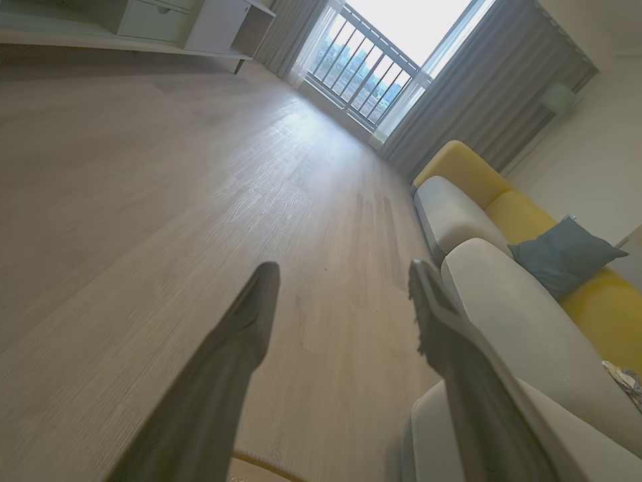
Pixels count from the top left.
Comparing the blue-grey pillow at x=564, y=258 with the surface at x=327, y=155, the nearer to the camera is the blue-grey pillow at x=564, y=258.
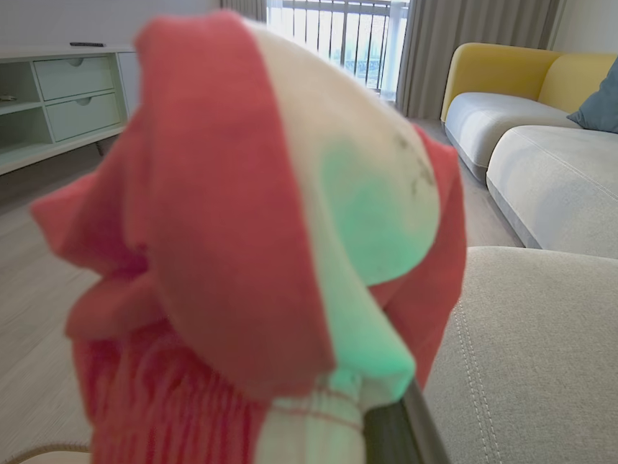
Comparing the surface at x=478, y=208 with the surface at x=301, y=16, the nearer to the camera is the surface at x=478, y=208.
